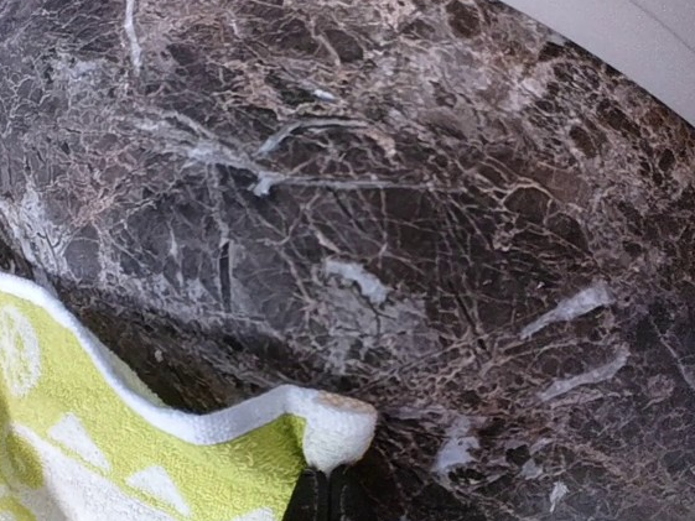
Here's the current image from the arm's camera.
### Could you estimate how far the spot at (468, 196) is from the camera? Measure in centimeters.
8.9 centimeters

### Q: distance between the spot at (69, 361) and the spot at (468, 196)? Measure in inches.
4.8 inches

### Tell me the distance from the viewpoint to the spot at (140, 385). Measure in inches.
4.1 inches

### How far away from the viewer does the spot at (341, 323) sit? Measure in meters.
0.095 meters

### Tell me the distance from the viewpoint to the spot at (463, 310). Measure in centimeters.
9.0 centimeters

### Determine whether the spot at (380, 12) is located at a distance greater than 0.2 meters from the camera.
No

